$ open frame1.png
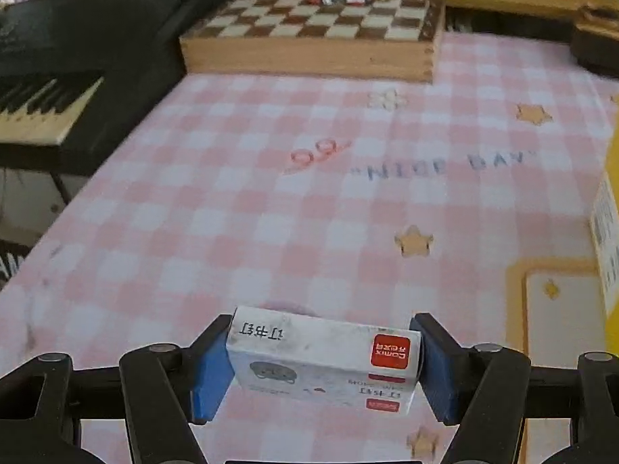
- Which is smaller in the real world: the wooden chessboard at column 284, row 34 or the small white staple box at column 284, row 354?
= small white staple box
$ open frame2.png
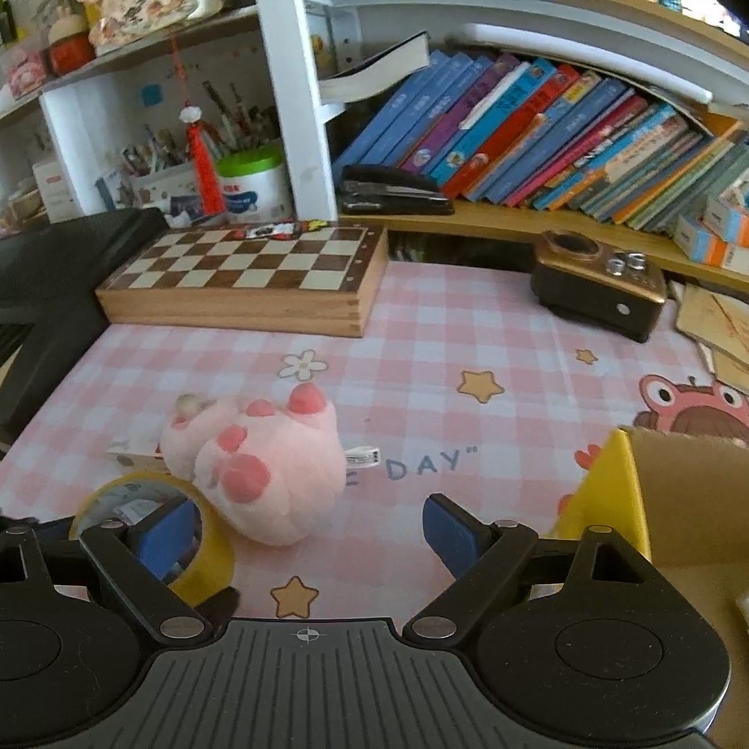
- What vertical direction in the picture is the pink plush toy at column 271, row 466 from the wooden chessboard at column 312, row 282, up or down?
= down
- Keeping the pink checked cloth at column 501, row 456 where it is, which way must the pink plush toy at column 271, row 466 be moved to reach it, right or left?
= right
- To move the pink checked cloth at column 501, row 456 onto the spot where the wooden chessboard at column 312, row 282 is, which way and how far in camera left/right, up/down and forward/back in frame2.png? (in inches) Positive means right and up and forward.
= [-4.8, 5.3, 3.5]
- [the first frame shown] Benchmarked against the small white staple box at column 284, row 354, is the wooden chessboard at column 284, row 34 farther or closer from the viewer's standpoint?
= farther
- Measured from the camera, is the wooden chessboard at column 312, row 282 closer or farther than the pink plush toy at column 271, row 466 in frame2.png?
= farther
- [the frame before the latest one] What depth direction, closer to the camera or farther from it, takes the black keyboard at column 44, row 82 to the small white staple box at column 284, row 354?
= closer
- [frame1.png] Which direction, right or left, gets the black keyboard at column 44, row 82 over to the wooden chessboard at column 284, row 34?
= right
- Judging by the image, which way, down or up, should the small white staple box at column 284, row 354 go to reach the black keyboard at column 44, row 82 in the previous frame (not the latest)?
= up
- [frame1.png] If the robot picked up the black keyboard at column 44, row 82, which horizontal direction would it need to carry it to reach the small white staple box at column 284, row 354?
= right
